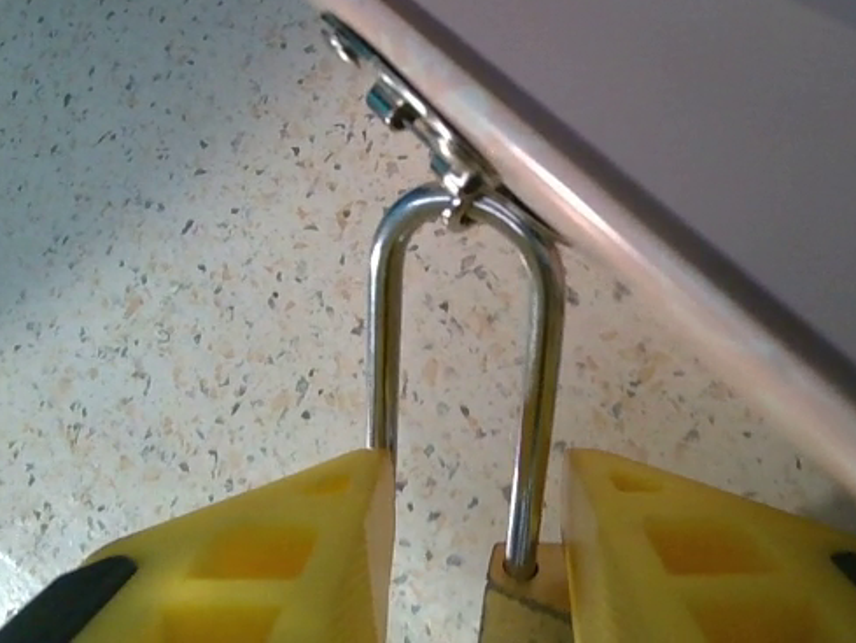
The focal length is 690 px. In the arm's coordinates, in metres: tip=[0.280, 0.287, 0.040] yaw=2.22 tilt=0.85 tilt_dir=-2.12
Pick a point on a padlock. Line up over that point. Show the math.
Padlock: pixel (526, 594)
Spot straight below the gripper: (546, 477)
Offset right in the image ~ 0.004 m
Offset up in the image ~ -0.014 m
Image right, in the arm's axes = (cos(yaw), sin(yaw)) = (cos(2.22), sin(2.22)) = (-0.605, 0.797)
Image up, in the arm's axes = (-sin(yaw), cos(yaw)) = (-0.797, -0.605)
Move = offset right * image right + offset up * image up = 0.004 * (-0.605, 0.797) + (-0.014) * (-0.797, -0.605) = (0.009, 0.012) m
Target = tip + move = (0.280, 0.287) + (0.009, 0.012) = (0.289, 0.299) m
Length of the move = sqrt(0.009**2 + 0.012**2) = 0.015 m
Lined up before the move (within 0.02 m)? 0.015 < 0.02, so yes
